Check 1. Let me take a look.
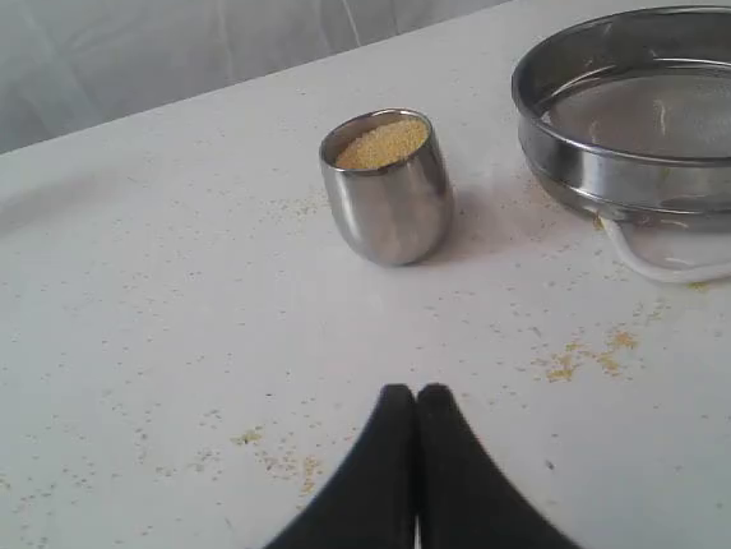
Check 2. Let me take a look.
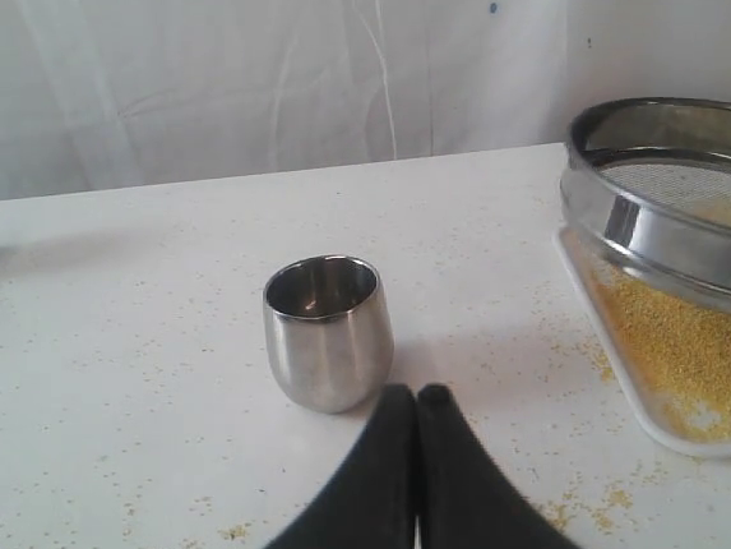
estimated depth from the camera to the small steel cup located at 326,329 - 33.2 centimeters
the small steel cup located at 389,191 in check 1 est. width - 6.7 centimeters
